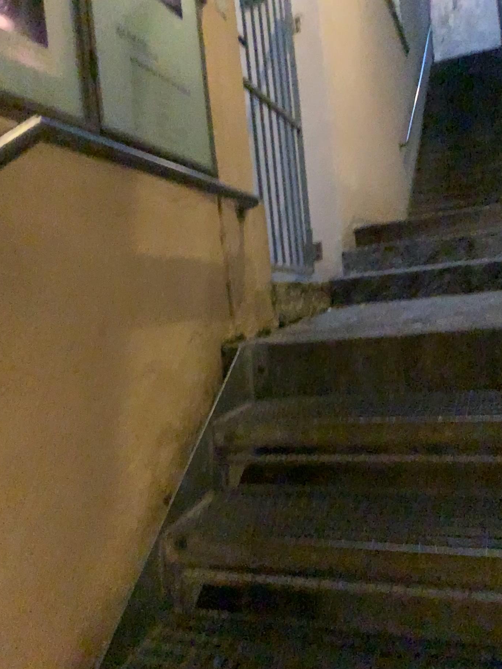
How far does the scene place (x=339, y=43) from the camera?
13.8 feet

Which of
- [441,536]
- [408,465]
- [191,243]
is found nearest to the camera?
[441,536]

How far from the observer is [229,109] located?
204cm

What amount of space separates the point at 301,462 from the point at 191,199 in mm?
838

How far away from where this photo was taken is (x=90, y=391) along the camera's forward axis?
3.98 feet

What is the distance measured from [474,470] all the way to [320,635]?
18.8 inches

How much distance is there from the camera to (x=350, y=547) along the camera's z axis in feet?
3.75

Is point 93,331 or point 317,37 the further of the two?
point 317,37

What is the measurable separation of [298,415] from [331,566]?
464 millimetres

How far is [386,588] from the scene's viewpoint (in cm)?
110

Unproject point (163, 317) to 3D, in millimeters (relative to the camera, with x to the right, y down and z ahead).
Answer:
(-228, -45, 1539)

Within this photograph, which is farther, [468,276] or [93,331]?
[468,276]

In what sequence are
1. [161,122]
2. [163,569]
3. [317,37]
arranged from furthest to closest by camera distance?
[317,37] > [161,122] > [163,569]

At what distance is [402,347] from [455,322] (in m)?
0.52

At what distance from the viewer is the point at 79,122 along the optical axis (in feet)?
4.17

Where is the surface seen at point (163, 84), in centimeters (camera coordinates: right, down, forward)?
(-24, -70, 163)

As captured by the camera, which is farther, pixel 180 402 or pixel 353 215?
pixel 353 215

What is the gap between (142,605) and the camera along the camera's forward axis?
1.14m

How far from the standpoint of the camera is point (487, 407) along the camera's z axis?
1.41 meters

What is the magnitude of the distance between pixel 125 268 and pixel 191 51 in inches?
33.0

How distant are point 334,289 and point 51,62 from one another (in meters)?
2.11

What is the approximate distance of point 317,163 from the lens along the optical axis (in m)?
3.57

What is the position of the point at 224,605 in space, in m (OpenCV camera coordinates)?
(-0.07, 0.70, 1.51)
